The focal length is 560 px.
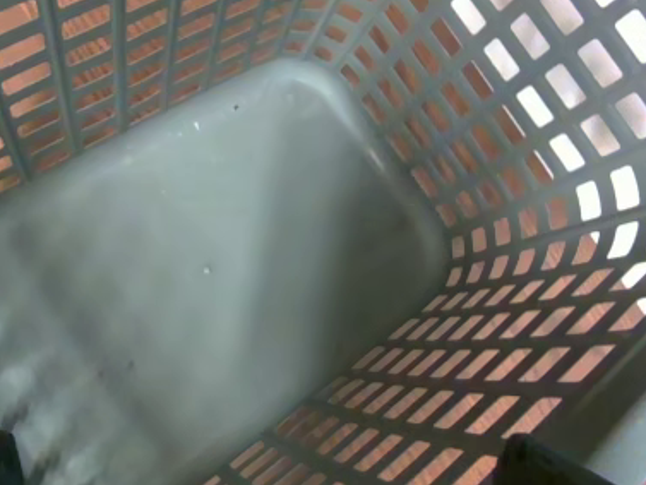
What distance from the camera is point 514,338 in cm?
28.9

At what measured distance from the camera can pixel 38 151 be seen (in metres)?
0.302

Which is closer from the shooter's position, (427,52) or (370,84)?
(427,52)

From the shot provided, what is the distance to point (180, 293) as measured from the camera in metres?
0.348

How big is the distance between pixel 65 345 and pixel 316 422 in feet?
0.512

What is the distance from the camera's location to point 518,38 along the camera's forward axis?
30.2 centimetres

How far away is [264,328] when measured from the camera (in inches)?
14.26

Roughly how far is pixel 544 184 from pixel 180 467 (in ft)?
0.894

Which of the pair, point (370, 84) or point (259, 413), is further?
point (370, 84)

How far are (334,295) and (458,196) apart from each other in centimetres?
10.8

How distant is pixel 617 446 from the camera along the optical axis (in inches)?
6.87

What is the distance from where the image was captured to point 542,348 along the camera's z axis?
0.263m

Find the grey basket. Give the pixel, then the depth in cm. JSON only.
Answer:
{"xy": [525, 213], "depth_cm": 36.0}

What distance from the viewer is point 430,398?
276 mm

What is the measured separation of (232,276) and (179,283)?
35 mm

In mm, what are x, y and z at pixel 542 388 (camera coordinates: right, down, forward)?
(87, 59, 233)

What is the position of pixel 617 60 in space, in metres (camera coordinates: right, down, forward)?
(0.134, -0.083, 0.277)

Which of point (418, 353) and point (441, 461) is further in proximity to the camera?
point (418, 353)
